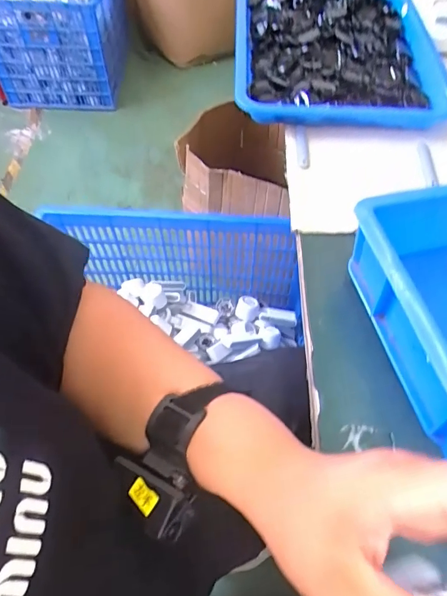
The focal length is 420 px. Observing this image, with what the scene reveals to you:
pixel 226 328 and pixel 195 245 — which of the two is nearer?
pixel 195 245

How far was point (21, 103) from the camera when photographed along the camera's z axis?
6.181 feet

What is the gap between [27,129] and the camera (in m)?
1.837

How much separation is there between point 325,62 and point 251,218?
14.49 inches

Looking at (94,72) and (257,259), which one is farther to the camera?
(94,72)

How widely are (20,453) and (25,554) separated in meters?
0.044

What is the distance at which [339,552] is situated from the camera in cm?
18.6

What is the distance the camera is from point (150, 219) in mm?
1002

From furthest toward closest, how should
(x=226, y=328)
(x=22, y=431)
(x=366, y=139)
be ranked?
(x=226, y=328), (x=366, y=139), (x=22, y=431)

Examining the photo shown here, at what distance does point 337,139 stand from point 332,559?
56.4 centimetres

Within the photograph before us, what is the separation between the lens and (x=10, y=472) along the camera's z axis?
199 millimetres

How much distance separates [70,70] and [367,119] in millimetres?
1568

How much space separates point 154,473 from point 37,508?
0.282ft

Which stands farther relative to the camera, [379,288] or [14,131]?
[14,131]

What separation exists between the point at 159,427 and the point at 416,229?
0.331m

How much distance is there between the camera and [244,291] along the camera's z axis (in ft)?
4.009

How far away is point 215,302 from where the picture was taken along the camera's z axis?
124.8cm

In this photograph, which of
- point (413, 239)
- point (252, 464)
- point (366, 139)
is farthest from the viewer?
point (366, 139)

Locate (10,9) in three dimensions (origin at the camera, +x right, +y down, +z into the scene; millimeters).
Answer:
(-755, -1029, 1608)

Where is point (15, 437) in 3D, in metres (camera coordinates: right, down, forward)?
(-0.100, 0.067, 0.207)

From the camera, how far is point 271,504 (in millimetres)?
231

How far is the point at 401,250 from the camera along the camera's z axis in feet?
1.510

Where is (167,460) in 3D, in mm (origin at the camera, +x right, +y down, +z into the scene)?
(-37, 107, 277)
